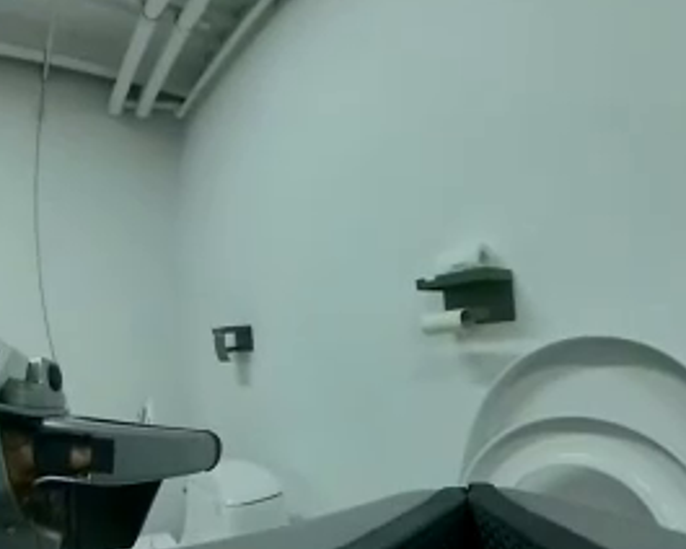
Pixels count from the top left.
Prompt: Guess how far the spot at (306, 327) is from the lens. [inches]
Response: 49.0 in

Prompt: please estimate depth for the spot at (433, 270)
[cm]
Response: 80.9 cm

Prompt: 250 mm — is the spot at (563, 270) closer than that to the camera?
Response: no

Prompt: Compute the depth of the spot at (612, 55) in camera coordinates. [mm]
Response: 535 mm

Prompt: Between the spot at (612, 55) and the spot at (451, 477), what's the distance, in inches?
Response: 35.7 in

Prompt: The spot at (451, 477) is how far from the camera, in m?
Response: 0.764 m

